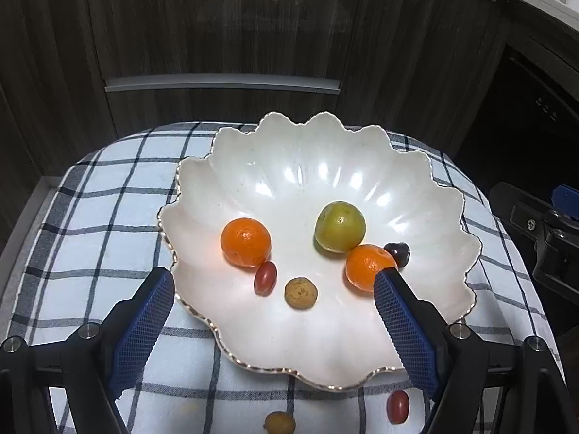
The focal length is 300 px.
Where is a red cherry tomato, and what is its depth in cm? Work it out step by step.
Pixel: (265, 279)
Endpoints: (262, 296), (269, 261)
Span in pixels = √((269 - 262)² + (296 - 261)²) = 36 px
True span ≈ 3.1 cm
Distance from the camera = focal length · true span / span in pixels = 300 · 3.1 / 36 = 25.8 cm
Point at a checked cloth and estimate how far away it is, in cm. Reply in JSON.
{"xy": [103, 211], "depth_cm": 29.6}
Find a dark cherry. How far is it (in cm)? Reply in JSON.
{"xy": [399, 253], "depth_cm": 25.9}
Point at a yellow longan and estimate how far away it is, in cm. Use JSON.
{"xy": [280, 425], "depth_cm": 16.4}
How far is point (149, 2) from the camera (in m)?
0.49
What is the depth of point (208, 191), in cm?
28.4
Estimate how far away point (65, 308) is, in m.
0.21
